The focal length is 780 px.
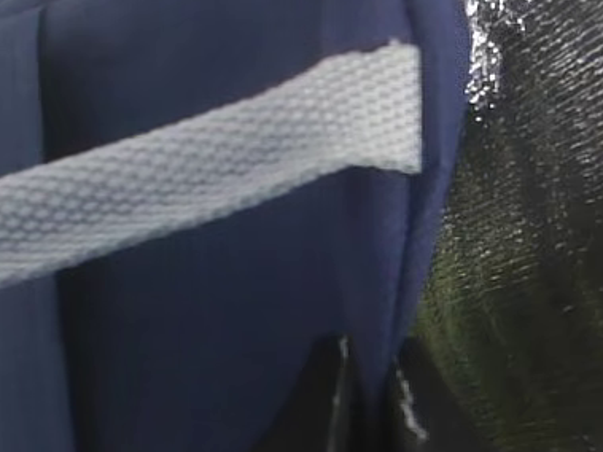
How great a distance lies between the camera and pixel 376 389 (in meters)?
0.107

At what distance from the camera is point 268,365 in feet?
0.429

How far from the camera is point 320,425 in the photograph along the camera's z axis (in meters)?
0.090

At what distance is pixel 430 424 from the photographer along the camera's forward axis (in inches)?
3.60

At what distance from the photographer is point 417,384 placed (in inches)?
3.96

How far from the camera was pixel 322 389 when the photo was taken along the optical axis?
0.099 metres
